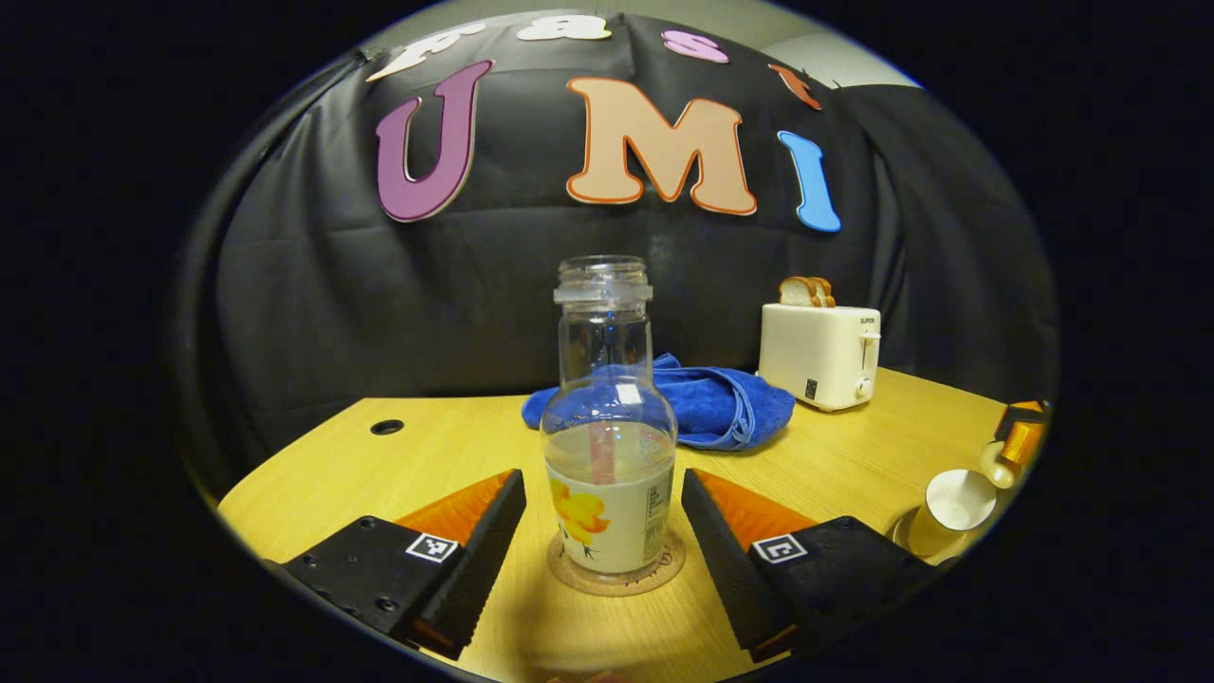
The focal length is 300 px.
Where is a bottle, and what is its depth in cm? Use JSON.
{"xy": [609, 430], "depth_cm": 10.2}
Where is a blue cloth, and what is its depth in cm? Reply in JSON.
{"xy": [731, 409], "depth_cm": 27.7}
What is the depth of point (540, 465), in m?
0.268
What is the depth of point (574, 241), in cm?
40.4
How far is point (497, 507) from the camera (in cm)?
10.4
